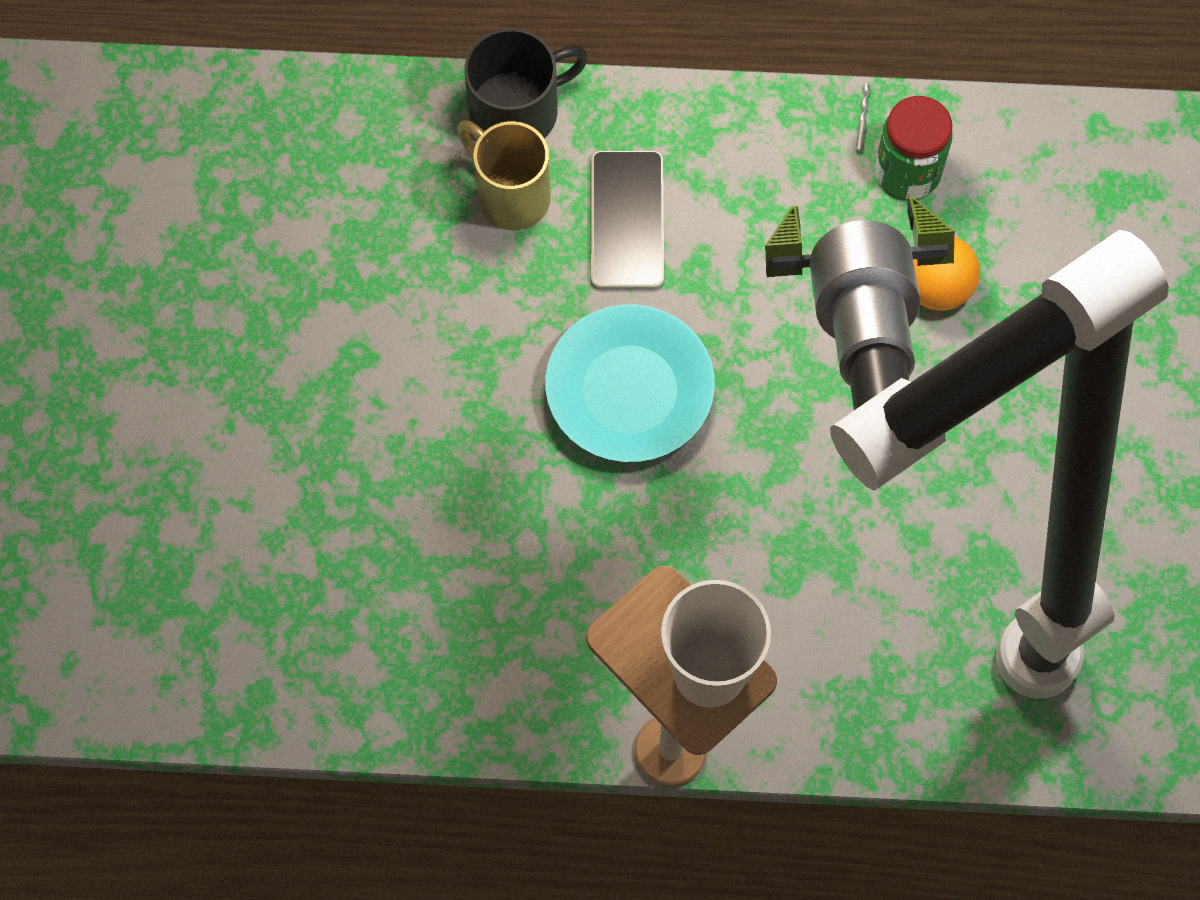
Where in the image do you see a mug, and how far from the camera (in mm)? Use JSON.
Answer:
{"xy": [509, 172], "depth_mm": 2348}

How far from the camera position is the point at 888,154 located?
2.28 metres

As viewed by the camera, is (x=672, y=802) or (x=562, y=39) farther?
(x=562, y=39)

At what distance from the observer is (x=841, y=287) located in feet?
5.99

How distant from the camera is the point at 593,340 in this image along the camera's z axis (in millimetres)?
2280

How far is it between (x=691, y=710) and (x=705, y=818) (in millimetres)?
970

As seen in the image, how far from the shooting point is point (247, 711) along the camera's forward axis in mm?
2169

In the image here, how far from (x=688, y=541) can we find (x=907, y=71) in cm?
111.1

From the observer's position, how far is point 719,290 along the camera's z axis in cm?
230.9

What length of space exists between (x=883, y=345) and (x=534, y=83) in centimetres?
71.8

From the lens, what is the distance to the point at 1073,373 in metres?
1.68

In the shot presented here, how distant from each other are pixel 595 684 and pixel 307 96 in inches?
25.68

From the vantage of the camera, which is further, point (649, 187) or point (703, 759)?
point (649, 187)

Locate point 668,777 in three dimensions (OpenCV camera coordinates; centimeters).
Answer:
(6.0, 28.6, 214.1)

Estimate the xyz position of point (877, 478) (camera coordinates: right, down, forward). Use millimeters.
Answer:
(195, 20, 1718)

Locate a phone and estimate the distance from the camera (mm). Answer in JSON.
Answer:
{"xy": [627, 220], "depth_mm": 2325}

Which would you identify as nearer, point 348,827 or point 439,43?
point 348,827

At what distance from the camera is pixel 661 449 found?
223.4 cm

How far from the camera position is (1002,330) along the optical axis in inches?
64.95
